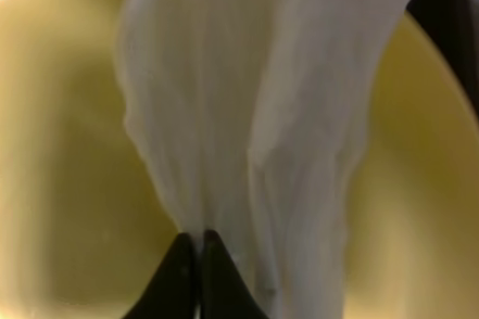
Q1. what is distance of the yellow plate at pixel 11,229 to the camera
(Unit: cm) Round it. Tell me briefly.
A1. Estimated at 10 cm.

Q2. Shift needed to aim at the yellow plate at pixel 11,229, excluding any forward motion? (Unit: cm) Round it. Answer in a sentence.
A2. Go 5 cm to the left and 1 cm up.

